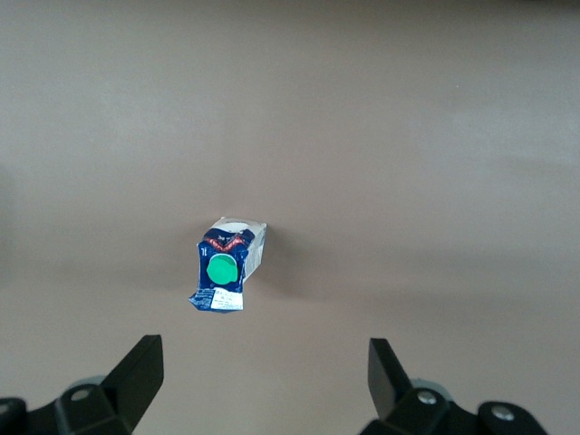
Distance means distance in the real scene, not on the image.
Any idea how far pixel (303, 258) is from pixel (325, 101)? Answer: 0.251 m
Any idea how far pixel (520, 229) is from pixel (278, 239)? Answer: 0.388 m
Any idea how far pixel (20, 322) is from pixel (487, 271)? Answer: 0.807 m
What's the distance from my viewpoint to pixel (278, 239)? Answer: 0.576 m
